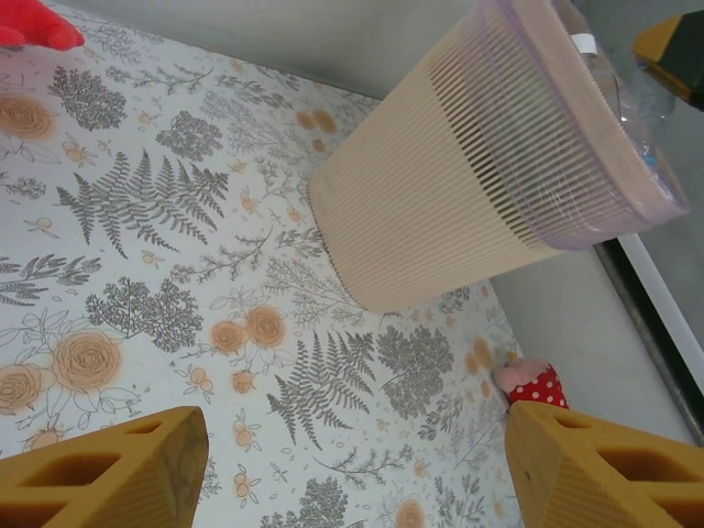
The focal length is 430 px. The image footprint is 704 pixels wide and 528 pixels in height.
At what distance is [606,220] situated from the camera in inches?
12.75

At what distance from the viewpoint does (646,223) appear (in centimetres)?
32.3

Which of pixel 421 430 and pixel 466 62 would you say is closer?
pixel 466 62

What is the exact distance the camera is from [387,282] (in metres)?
0.453

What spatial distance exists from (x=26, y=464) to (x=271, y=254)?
374 mm

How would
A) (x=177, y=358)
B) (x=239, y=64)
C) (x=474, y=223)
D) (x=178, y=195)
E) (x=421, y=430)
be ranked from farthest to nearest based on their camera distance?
(x=239, y=64)
(x=421, y=430)
(x=178, y=195)
(x=474, y=223)
(x=177, y=358)

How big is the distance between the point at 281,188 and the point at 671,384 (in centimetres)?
69.1

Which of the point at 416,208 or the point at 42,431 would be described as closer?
the point at 42,431

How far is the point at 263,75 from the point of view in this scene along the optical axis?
550mm

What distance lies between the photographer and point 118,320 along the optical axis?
0.314 m

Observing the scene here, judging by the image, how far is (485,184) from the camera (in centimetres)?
33.8

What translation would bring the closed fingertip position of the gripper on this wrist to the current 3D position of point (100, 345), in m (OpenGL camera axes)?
(-0.174, -0.022, -0.206)

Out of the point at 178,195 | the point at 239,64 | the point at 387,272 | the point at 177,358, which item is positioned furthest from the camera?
the point at 239,64

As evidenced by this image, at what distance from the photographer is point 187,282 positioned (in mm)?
364

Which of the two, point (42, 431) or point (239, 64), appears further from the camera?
point (239, 64)

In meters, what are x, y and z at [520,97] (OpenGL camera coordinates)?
(0.122, 0.117, -0.303)

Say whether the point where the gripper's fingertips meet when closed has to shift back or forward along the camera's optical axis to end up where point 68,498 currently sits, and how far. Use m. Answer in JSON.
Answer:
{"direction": "back", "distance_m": 0.035}

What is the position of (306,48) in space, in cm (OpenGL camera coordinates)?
(-6.0, 31.6, -63.2)

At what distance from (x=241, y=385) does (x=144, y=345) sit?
84 mm

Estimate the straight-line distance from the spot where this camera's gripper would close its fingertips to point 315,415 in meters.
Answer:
0.320

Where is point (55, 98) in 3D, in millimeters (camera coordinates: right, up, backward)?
(-238, 135, -350)

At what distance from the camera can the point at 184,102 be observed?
442 mm

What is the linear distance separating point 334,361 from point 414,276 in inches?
4.60

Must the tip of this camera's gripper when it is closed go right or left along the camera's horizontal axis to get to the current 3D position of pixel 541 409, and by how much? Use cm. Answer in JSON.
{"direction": "right", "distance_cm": 3.7}

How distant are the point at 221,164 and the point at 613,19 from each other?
66.0 cm

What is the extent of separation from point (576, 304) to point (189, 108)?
70.6 centimetres

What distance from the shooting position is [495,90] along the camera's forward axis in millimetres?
315
